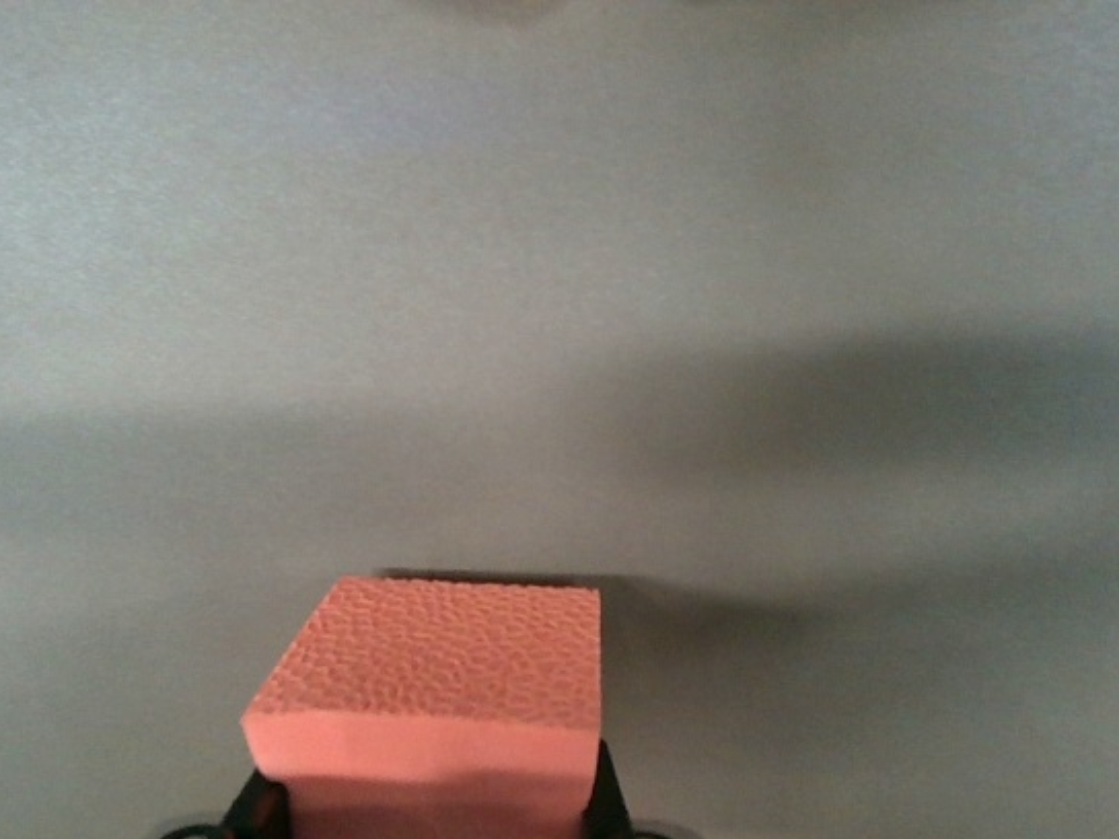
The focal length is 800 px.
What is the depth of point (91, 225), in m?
0.175
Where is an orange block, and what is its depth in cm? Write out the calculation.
Position in the image: (426, 720)
Endpoints: (284, 782), (591, 782)
Apparent size = 591 - 284 = 307 px
Physical size ≈ 5.3 cm
Depth = focal length · physical size / apparent size = 800 · 5.3 / 307 = 13.8 cm
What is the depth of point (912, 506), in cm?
18.3
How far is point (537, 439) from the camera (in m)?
0.183
